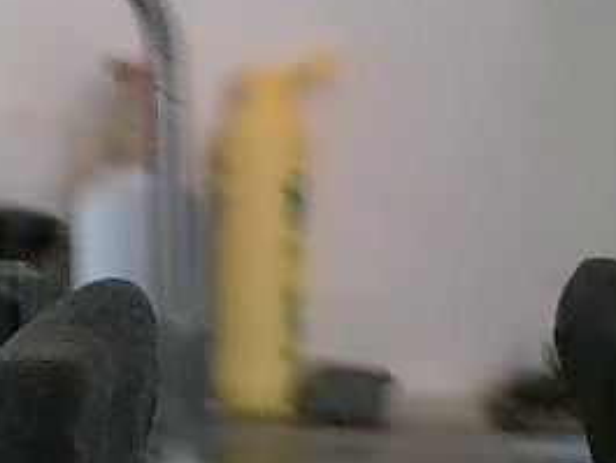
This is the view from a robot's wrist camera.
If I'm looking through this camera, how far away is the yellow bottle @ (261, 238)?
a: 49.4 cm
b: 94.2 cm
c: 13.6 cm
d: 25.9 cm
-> a
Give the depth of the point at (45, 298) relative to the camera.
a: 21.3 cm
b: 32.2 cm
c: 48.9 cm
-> c
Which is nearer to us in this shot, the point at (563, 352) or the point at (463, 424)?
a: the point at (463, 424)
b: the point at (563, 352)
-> b
